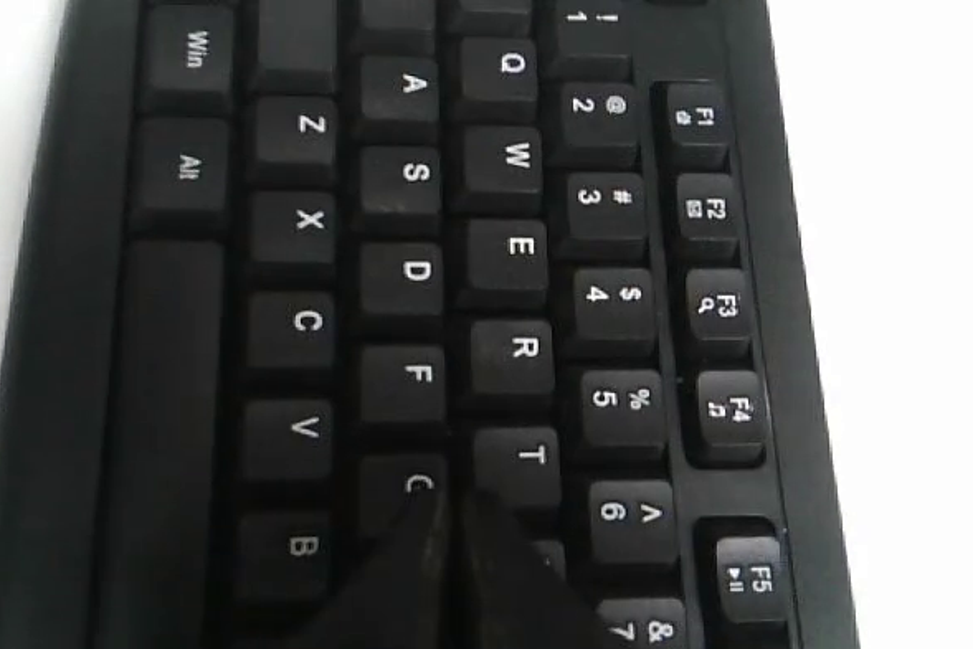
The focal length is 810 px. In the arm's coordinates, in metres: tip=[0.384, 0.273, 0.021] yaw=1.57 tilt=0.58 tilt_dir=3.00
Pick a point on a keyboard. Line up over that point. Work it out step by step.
Keyboard: pixel (362, 255)
Where the gripper would land: (444, 587)
Offset right in the image ≈ -0.015 m
Offset up in the image ≈ 0.057 m
Image right, in the arm's axes = (cos(yaw), sin(yaw)) = (cos(1.57), sin(1.57)) = (0.001, 1.000)
Image up, in the arm's axes = (-sin(yaw), cos(yaw)) = (-1.000, 0.001)
Move = offset right · image right + offset up · image up = -0.015 · (0.001, 1.000) + 0.057 · (-1.000, 0.001) = (-0.057, -0.015) m
Target = tip + move = (0.384, 0.273) + (-0.057, -0.015) = (0.327, 0.258) m
Length of the move = √((-0.057)² + (-0.015)²) = 0.059 m
Lined up before moving (within 0.02 m)? 0.059 ≥ 0.02, so no
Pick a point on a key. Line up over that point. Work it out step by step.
Key: pixel (182, 152)
Where the gripper would land: (444, 587)
Offset right in the image ≈ -0.048 m
Offset up in the image ≈ 0.076 m
Image right, in the arm's axes = (cos(yaw), sin(yaw)) = (cos(1.57), sin(1.57)) = (0.001, 1.000)
Image up, in the arm's axes = (-sin(yaw), cos(yaw)) = (-1.000, 0.001)
Move = offset right · image right + offset up · image up = -0.048 · (0.001, 1.000) + 0.076 · (-1.000, 0.001) = (-0.076, -0.048) m
Target = tip + move = (0.384, 0.273) + (-0.076, -0.048) = (0.308, 0.225) m
Length of the move = √((-0.076)² + (-0.048)²) = 0.090 m
Lined up before moving (within 0.02 m)? 0.090 ≥ 0.02, so no
